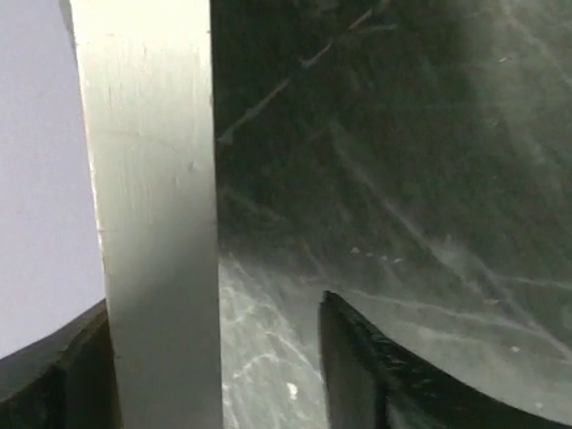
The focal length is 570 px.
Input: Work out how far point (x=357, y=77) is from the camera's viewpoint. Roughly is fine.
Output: 27 centimetres.
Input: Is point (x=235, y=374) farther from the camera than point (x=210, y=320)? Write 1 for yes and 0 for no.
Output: 1
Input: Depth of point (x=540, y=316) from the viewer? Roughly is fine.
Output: 22 centimetres.
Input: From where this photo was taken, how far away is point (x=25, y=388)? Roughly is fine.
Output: 8 centimetres.
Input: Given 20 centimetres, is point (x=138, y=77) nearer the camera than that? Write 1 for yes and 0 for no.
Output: 1
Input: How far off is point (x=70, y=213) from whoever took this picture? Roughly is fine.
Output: 61 centimetres.
